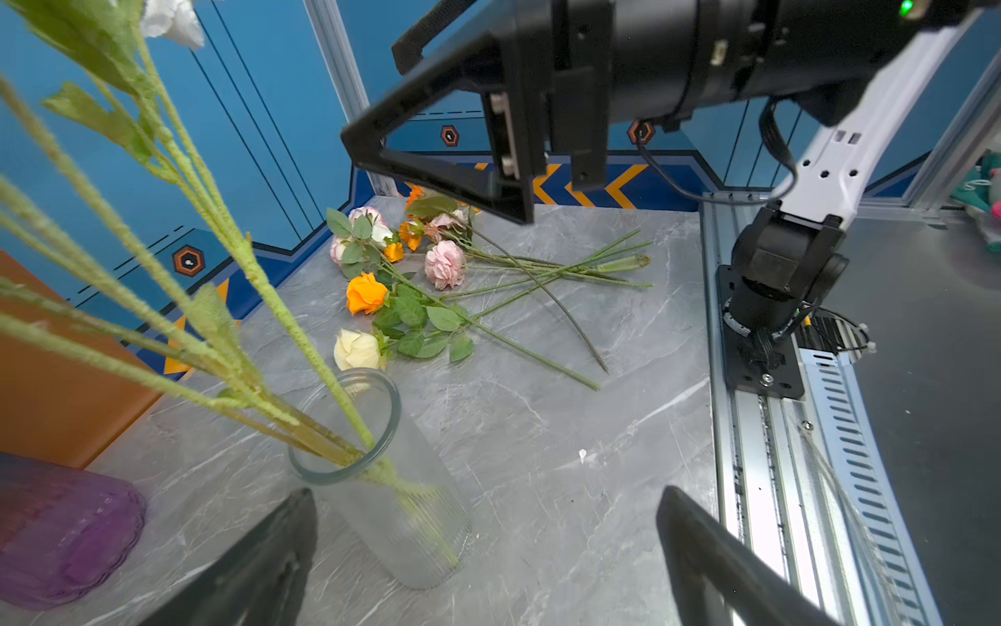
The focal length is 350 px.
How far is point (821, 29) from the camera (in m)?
0.123
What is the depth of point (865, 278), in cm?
46.7
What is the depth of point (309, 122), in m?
0.717
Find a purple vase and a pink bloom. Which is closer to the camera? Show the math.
Purple vase: pixel (71, 514), depth ≈ 33.2 cm
Pink bloom: pixel (443, 259), depth ≈ 55.8 cm
Comparison: 33.2 < 55.8
Closer to the camera: purple vase
